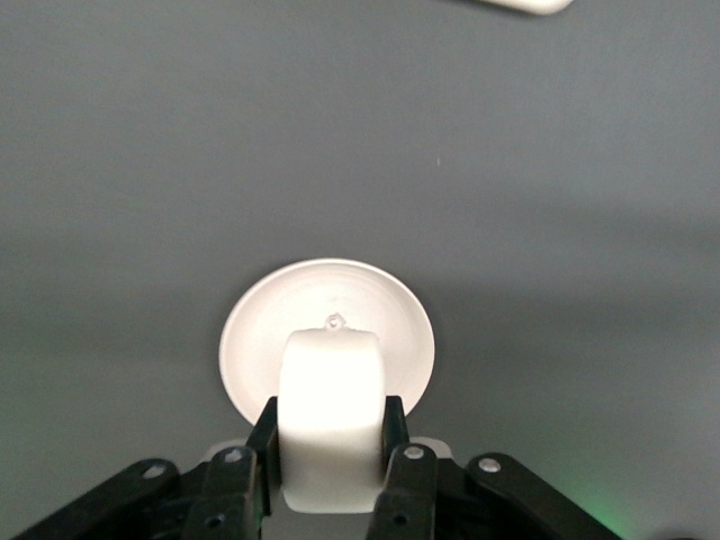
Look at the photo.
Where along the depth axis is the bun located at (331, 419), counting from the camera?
About 0.132 meters
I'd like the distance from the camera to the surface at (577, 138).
About 0.392 meters
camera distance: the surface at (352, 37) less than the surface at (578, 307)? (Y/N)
Y
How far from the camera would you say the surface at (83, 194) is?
About 0.364 meters
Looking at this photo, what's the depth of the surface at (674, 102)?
About 0.390 meters
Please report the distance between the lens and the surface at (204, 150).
About 0.364 meters
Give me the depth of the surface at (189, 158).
About 0.364 meters
